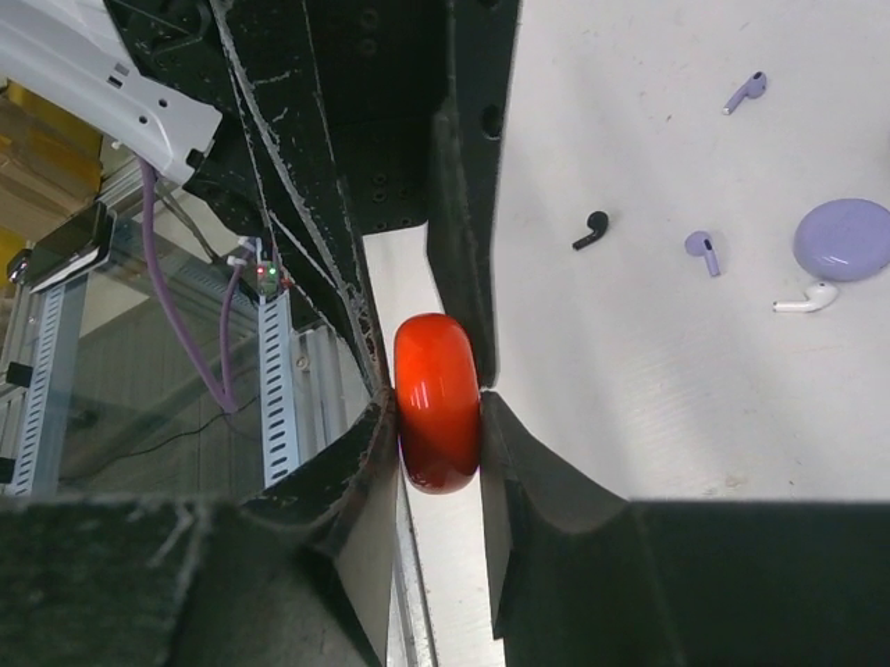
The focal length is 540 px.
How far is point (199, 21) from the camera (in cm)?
24.1
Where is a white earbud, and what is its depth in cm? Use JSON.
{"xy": [822, 296], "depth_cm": 30.6}
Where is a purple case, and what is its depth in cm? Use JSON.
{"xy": [844, 241], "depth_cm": 30.3}
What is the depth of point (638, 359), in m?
0.349
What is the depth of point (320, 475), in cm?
8.6
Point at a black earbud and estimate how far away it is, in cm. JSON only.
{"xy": [594, 229], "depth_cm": 39.0}
